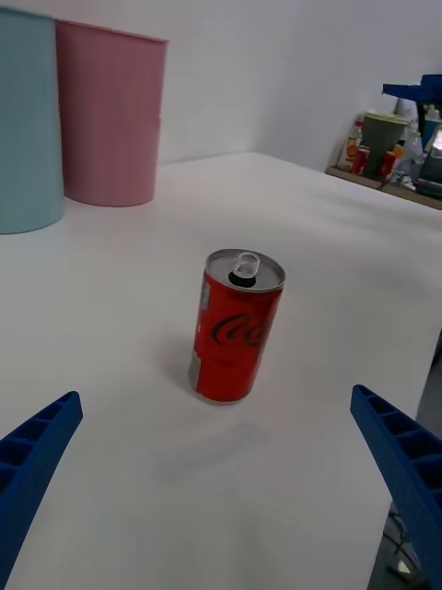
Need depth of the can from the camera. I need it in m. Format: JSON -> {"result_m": 0.226}
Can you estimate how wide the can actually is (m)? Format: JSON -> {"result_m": 0.048}
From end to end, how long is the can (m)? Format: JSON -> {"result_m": 0.110}
